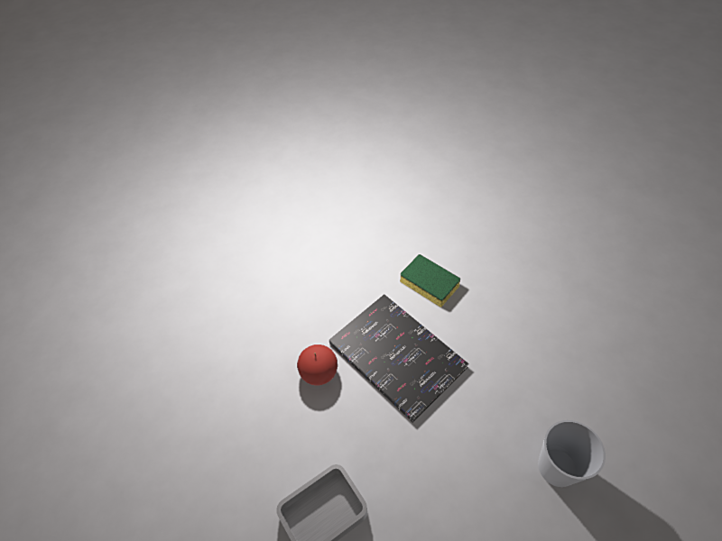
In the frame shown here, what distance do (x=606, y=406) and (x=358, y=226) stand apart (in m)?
0.621

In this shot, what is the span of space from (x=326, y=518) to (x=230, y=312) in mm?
446

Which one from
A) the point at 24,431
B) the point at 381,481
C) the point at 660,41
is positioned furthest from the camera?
the point at 660,41

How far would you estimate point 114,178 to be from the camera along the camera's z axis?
1.314 m

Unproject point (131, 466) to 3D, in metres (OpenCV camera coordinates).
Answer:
(-0.391, 0.334, 0.873)

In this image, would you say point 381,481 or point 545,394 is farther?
point 545,394

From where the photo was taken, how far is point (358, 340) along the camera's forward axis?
0.988 metres

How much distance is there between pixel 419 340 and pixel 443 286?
0.129 metres

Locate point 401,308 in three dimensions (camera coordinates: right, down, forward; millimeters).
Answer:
(80, 77, 1027)

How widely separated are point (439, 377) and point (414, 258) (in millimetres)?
268

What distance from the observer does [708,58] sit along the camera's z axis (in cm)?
154.3

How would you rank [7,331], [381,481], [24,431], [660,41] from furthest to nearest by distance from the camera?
1. [660,41]
2. [7,331]
3. [24,431]
4. [381,481]

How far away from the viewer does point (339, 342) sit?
0.987 meters

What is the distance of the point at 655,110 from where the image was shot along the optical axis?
140.2 centimetres

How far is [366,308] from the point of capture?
40.56 inches

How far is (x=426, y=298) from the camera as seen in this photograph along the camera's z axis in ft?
3.457

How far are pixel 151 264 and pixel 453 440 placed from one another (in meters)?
0.741

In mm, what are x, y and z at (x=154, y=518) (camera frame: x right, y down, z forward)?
(-331, 397, 823)

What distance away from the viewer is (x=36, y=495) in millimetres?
850

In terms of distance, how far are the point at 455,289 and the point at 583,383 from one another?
0.295m

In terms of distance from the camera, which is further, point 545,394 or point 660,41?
point 660,41

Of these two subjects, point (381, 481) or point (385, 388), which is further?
point (385, 388)

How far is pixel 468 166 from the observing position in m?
1.294
